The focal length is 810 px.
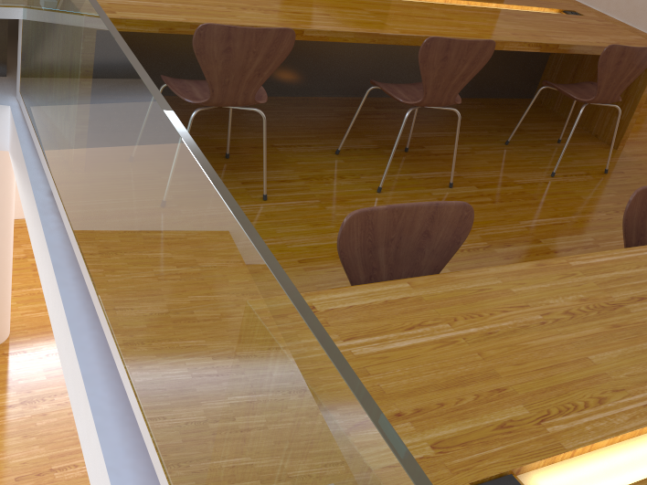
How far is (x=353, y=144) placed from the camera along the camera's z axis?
3908 millimetres

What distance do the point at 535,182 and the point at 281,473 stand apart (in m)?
2.99

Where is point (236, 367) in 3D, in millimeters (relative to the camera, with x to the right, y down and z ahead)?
(-162, 233, 1497)

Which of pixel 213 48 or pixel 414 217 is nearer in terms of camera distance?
pixel 414 217

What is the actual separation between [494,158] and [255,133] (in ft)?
4.16

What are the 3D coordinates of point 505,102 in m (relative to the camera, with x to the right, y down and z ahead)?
(1.12, -0.86, 5.03)

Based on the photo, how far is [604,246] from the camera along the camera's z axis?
3.58 metres

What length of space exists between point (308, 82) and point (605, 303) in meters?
2.71

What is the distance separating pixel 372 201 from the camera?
3.43m

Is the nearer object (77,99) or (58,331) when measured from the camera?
(77,99)

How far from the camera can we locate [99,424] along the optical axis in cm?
233

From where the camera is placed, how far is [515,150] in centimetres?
435

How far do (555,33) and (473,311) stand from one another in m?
2.89

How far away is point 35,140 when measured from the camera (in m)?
3.27

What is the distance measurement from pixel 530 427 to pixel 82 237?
1.66m

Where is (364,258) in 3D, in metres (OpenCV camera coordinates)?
(0.09, 0.04, 1.85)

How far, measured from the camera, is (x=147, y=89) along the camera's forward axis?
6.23ft

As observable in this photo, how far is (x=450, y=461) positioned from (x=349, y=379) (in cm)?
27

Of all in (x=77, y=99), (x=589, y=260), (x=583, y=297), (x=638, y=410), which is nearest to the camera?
(x=638, y=410)

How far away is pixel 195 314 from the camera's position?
66.2 inches

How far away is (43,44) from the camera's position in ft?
9.89

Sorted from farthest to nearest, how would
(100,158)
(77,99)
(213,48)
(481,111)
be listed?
(481,111) → (213,48) → (77,99) → (100,158)

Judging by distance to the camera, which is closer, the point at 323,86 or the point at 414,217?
the point at 414,217
